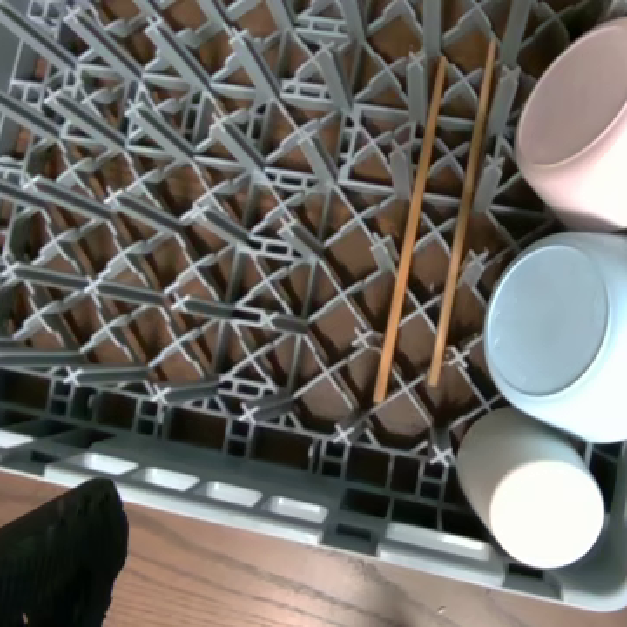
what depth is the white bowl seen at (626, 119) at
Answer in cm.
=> 27.2 cm.
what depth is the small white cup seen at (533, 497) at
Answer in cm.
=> 28.1 cm.
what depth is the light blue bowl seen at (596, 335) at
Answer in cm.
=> 27.0 cm.
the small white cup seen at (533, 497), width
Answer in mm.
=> 61 mm.
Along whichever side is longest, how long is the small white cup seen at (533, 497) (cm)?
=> 9.7 cm.
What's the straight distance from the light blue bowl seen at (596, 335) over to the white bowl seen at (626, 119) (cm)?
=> 10.5 cm.
